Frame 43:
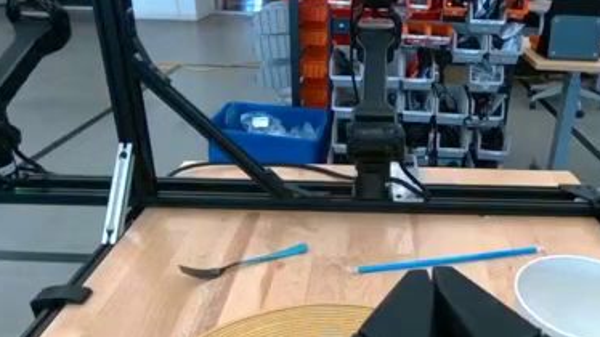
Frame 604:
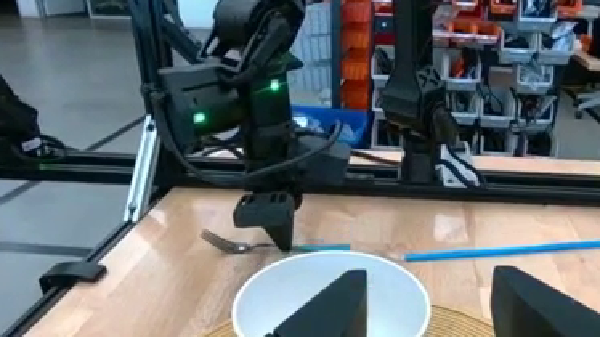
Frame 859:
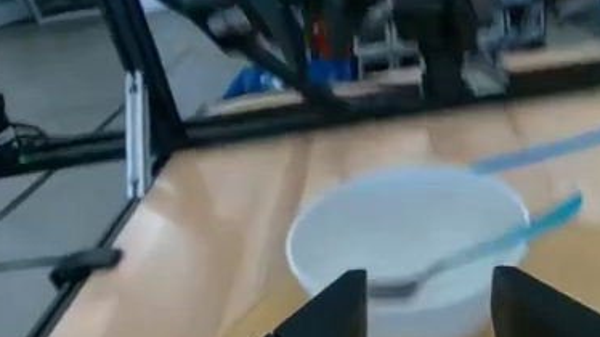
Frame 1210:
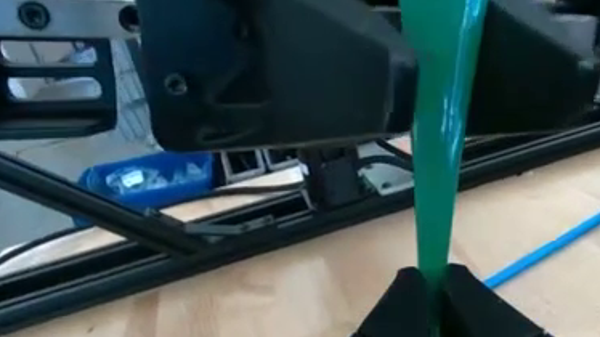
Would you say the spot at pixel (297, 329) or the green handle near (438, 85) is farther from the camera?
the spot at pixel (297, 329)
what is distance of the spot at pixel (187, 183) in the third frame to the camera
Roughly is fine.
0.6 m
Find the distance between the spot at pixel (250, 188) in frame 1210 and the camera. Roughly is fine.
0.6 m
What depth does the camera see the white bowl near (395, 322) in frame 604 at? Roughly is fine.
0.4 m
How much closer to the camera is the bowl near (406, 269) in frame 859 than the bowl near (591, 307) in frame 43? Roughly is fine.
0.2 m
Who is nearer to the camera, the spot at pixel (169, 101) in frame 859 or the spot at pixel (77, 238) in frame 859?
the spot at pixel (169, 101) in frame 859
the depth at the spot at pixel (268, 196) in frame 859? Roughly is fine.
0.5 m
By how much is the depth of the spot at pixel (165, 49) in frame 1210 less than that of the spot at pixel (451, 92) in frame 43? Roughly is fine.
2.2 m
